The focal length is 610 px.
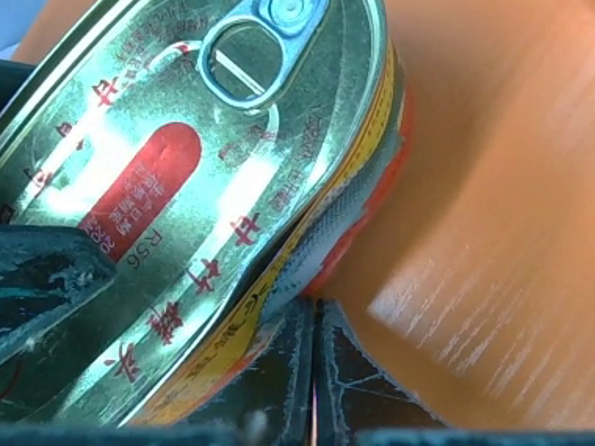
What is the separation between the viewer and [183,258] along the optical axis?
0.12 metres

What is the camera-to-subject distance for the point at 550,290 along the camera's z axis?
140 mm

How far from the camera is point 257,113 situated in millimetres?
121

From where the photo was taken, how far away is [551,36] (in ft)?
0.49

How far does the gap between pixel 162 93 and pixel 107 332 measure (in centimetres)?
5.0

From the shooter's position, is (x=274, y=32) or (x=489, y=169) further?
(x=489, y=169)

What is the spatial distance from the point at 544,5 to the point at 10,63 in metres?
0.13

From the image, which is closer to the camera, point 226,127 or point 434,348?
point 226,127

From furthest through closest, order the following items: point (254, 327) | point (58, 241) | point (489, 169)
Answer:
1. point (489, 169)
2. point (254, 327)
3. point (58, 241)

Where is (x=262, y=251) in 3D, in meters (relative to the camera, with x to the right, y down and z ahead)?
(-0.007, 0.005, 0.116)

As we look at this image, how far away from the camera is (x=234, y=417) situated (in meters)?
0.08

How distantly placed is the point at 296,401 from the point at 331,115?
0.180 ft

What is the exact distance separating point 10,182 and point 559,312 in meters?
0.13

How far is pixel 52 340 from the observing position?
0.13m

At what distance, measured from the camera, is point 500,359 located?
0.460 ft

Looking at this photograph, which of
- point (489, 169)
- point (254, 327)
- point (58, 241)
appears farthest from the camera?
point (489, 169)

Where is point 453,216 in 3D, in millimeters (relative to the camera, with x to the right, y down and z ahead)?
(38, -1, 149)

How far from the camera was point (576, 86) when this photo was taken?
14.6 centimetres

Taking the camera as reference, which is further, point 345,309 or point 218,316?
point 345,309

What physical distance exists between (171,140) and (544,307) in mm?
92

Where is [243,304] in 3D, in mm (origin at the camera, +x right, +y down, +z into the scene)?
(-11, 16, 120)

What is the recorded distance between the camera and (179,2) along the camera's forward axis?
130 millimetres
